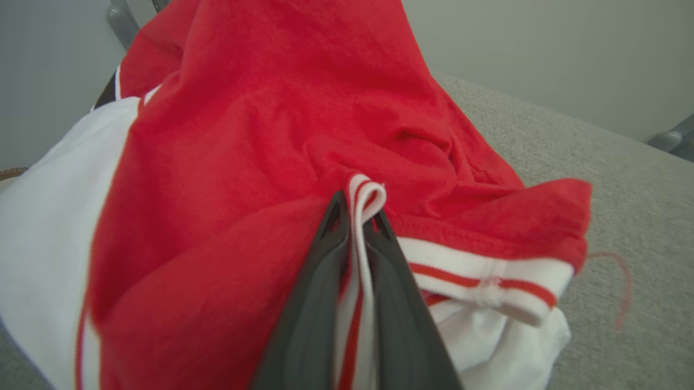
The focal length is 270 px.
The image puts the surface at (637,229) at a depth of 5 in.
The image puts the surface at (628,154) at a depth of 6 in.
The surface at (576,162) sits 6 in from the camera.
The camera is separated from the surface at (523,42) by 13 in.
From the lens, the surface at (566,157) is about 6 in away.
From the viewpoint of this photo, the surface at (620,208) is 5 in away.
